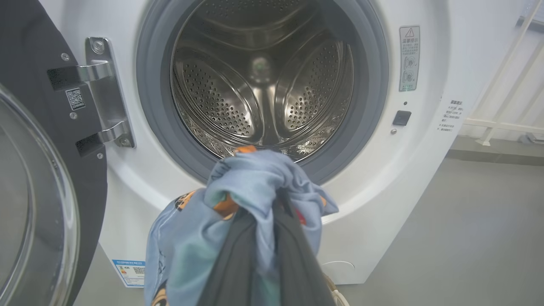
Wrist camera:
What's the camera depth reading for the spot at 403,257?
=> The estimated depth of the spot at 403,257 from the camera is 61.2 cm.
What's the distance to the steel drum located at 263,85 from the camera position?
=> The z-distance from the camera to the steel drum located at 263,85 is 58.7 cm.
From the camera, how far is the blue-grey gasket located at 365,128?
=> The blue-grey gasket located at 365,128 has a depth from the camera of 31.1 cm.
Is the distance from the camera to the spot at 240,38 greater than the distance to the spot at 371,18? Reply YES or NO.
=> YES
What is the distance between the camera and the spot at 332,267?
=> From the lens, the spot at 332,267 is about 46.1 cm away.
